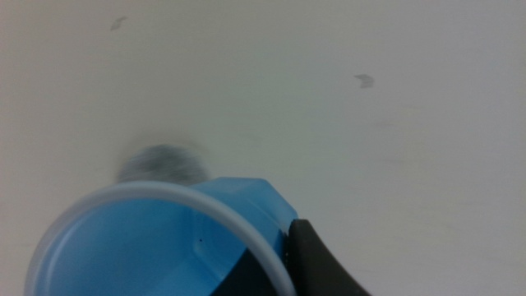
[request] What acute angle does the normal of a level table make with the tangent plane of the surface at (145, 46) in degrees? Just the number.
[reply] 90
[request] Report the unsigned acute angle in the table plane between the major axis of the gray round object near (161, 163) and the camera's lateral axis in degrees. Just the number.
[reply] 3
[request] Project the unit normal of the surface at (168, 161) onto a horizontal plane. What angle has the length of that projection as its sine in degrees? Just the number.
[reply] 2
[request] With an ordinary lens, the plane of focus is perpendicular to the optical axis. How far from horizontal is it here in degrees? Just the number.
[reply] 10
